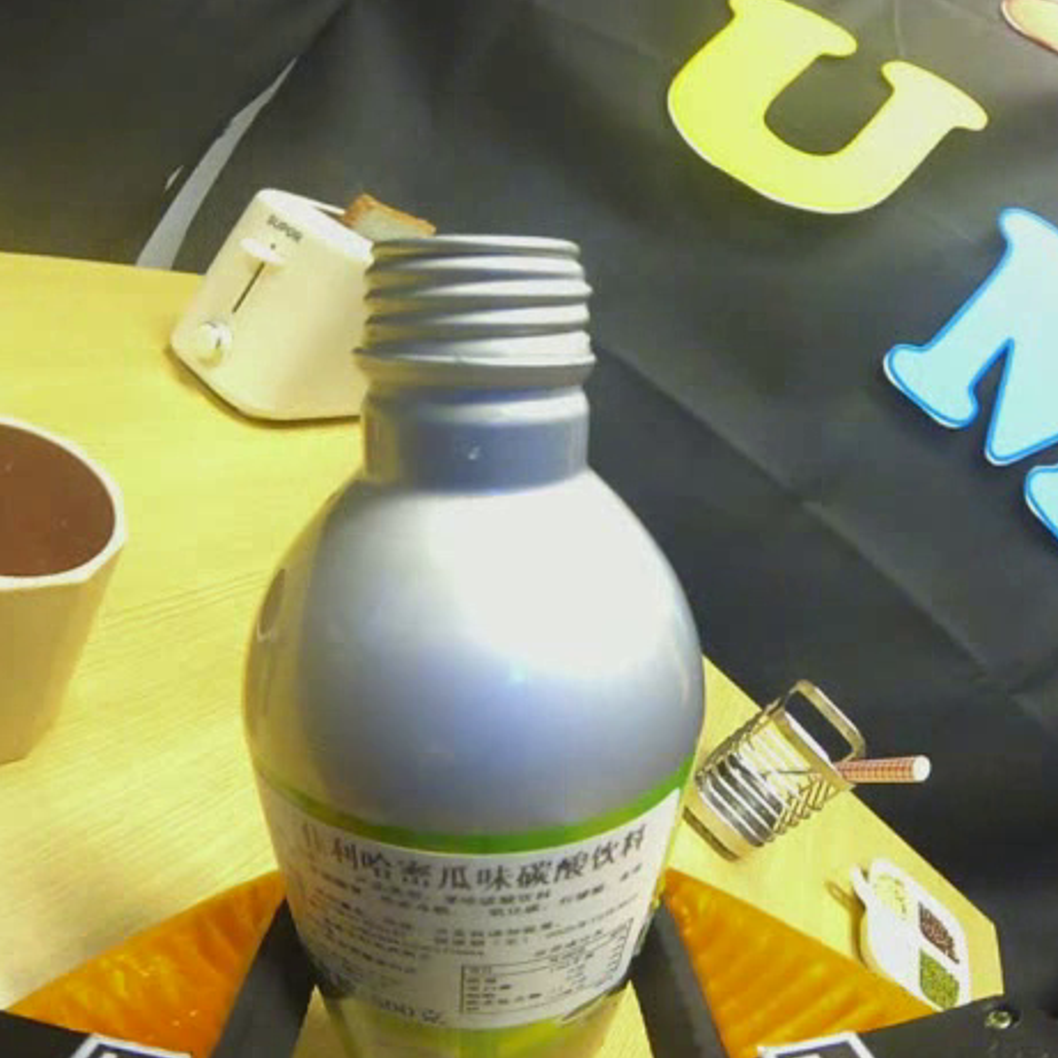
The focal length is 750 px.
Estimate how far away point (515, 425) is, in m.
0.081
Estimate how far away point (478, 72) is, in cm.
72.6
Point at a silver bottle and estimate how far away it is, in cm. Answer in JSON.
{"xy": [469, 696], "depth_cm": 7.7}
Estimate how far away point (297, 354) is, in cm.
50.5
